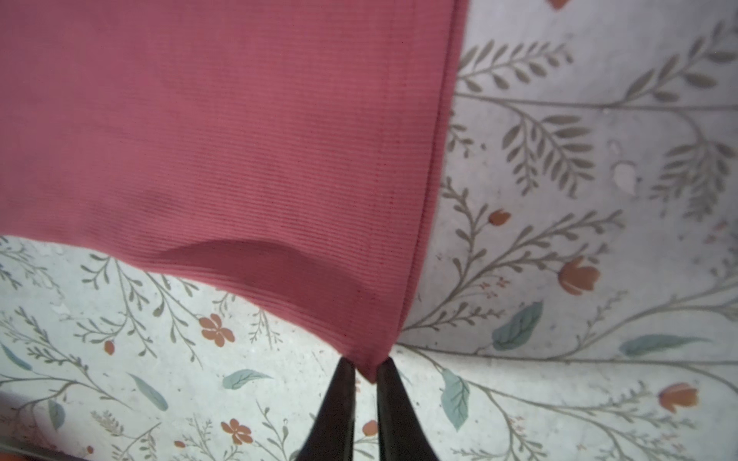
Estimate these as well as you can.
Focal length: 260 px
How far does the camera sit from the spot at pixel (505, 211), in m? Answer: About 0.086 m.
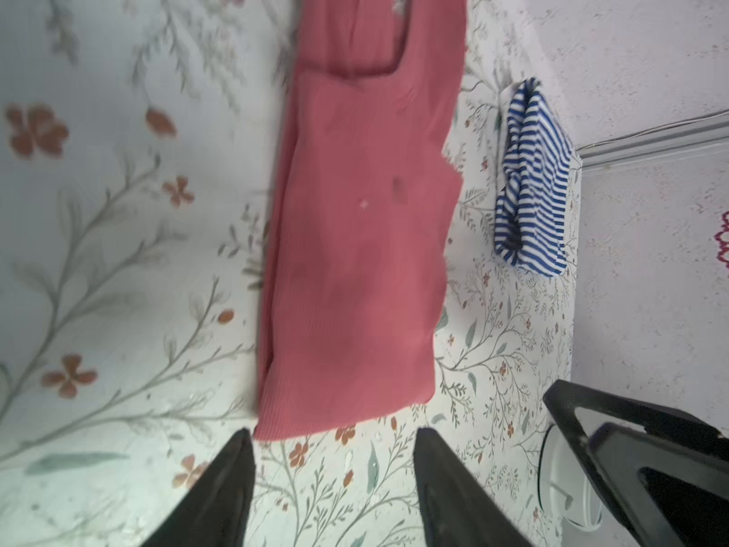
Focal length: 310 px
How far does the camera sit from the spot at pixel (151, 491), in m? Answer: About 0.117 m.
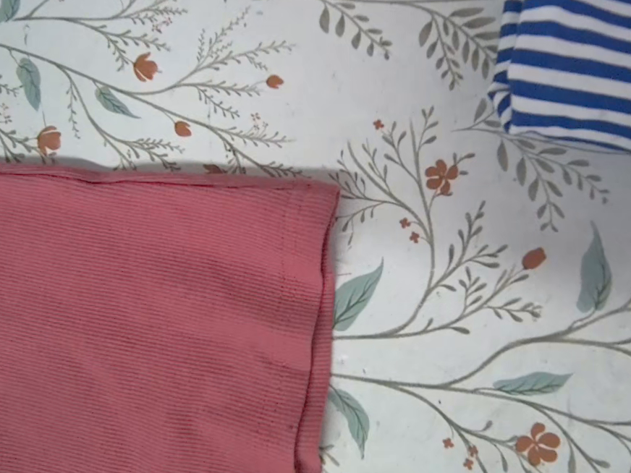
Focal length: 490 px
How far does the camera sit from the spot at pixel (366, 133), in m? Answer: About 0.204 m.
